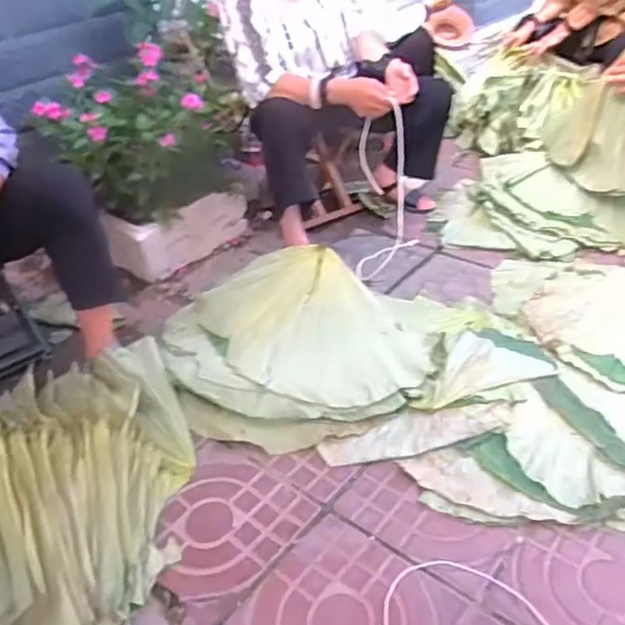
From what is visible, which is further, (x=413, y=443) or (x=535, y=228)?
(x=535, y=228)

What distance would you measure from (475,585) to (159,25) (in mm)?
1929

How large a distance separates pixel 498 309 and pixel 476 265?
0.21 meters

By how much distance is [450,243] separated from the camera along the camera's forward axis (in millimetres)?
1866

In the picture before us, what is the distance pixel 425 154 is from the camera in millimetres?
1859

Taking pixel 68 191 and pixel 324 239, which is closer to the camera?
pixel 68 191

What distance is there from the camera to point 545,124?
2.18 meters

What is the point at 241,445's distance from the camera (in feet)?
4.24

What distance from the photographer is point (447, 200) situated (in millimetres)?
2053

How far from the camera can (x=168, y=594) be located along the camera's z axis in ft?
3.37

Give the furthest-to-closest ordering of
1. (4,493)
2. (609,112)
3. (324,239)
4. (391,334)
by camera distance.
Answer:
1. (324,239)
2. (609,112)
3. (391,334)
4. (4,493)

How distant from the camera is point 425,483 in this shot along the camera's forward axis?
1.16 m

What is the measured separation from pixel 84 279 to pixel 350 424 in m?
0.65

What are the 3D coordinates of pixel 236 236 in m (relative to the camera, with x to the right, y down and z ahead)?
(-0.241, -0.244, 1.966)

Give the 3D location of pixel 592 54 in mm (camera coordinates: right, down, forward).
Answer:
(1066, -984, 2349)

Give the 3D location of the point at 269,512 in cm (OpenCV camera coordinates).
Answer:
(-8.0, 37.3, 115.1)

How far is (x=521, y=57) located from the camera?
2426 mm

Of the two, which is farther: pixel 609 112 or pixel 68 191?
pixel 609 112

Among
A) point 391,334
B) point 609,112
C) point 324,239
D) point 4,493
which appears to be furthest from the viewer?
point 324,239

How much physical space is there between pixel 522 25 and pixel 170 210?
170.3 cm

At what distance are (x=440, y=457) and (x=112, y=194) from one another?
47.70 inches

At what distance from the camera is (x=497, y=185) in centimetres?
192.9

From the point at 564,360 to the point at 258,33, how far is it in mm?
1077
